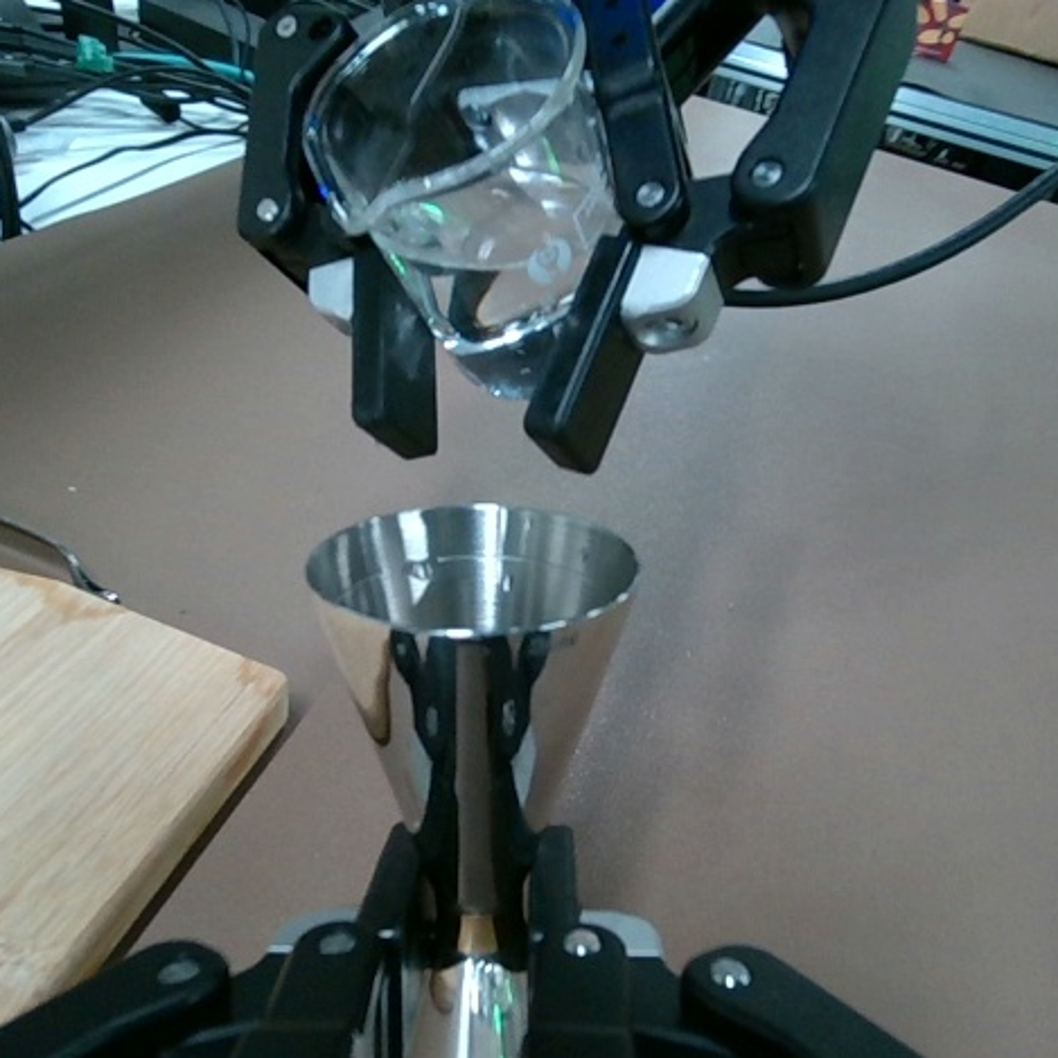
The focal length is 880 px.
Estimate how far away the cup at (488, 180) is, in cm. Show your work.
Real size ≈ 5.0 cm
Edge pixels: (390, 263), (590, 94)
Size in pixels = √((590 - 390)² + (263 - 94)²) = 262 px
Depth = focal length · real size / size in pixels = 880 · 5.0 / 262 = 16.8 cm
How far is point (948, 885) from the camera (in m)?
0.254
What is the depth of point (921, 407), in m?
0.502
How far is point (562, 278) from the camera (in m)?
0.175
